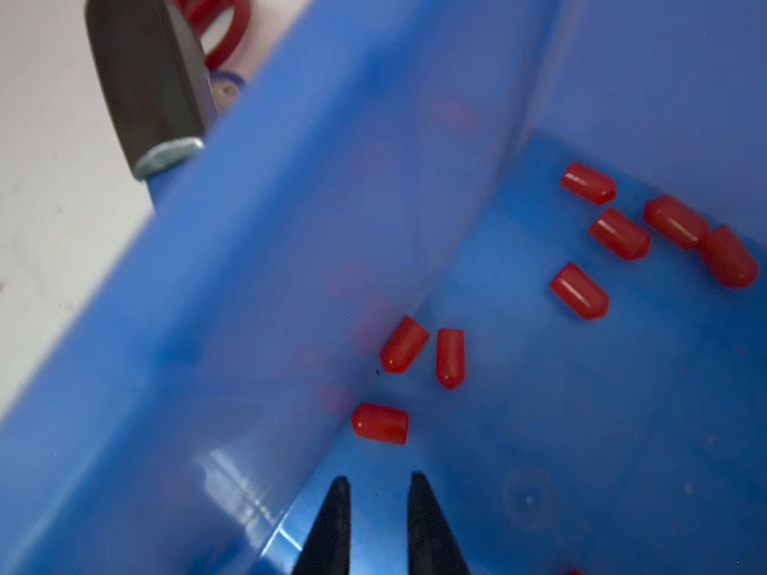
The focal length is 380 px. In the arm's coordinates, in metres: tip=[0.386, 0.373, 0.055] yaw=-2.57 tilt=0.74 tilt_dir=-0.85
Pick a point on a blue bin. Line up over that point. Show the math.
Blue bin: pixel (695, 448)
Spot straight below the gripper: (401, 464)
Gap right in the image: about 0.096 m
Gap up in the image: about 0.007 m
Image right, in the arm's axes = (cos(yaw), sin(yaw)) = (cos(-2.57), sin(-2.57)) = (-0.841, -0.541)
Image up, in the arm's axes = (-sin(yaw), cos(yaw)) = (0.541, -0.841)
Move = gap right * image right + gap up * image up = 0.096 * (-0.841, -0.541) + 0.007 * (0.541, -0.841) = (-0.077, -0.058) m
Goal = tip + move = (0.386, 0.373) + (-0.077, -0.058) = (0.309, 0.315) m
Distance to move = sqrt((-0.077)^2 + (-0.058)^2) = 0.096 m
Lined up before moving (within 0.02 m)? 0.096 >= 0.02, so no
